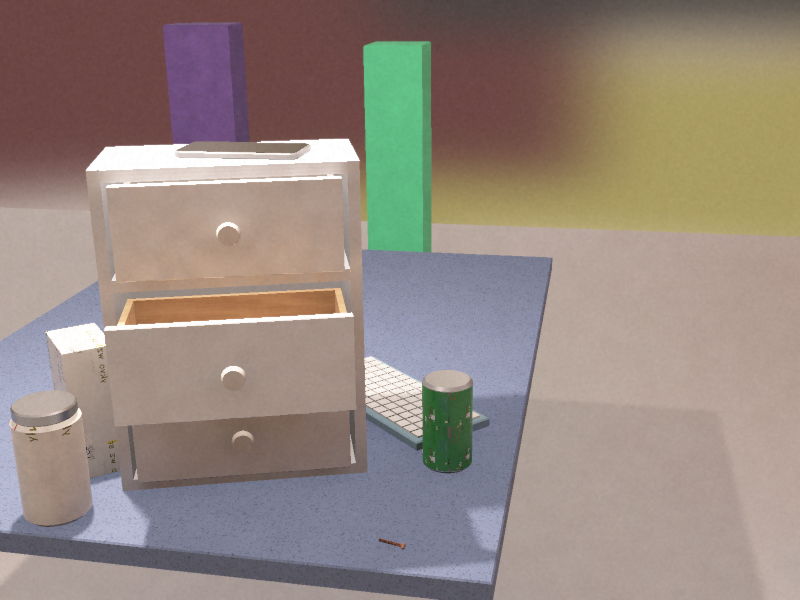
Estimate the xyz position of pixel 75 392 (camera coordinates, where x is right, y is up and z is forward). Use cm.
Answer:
(-41.0, -11.7, 123.8)

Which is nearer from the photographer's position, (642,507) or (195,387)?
(195,387)

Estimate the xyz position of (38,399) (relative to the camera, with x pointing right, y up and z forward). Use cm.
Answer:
(-42.9, -11.8, 116.3)

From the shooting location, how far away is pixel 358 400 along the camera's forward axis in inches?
49.30

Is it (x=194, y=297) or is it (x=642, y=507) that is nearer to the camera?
(x=194, y=297)

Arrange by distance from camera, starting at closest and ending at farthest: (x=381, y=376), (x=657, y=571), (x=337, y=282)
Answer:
(x=337, y=282), (x=381, y=376), (x=657, y=571)

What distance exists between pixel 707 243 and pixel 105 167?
463.7 centimetres

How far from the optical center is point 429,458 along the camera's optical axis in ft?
4.205

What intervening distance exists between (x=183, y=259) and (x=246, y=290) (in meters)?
0.206

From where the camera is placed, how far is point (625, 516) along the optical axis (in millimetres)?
2688

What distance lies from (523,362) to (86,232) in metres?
4.571

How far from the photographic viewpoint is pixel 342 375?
3.624 feet

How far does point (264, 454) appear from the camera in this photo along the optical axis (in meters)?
1.246

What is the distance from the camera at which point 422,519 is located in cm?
117.5

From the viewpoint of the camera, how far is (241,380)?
1.060 meters

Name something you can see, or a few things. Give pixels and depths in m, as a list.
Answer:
- box (90,388): 1.247 m
- jar (50,458): 1.136 m

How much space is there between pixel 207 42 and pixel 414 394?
1.738 m

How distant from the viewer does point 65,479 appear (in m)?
1.152
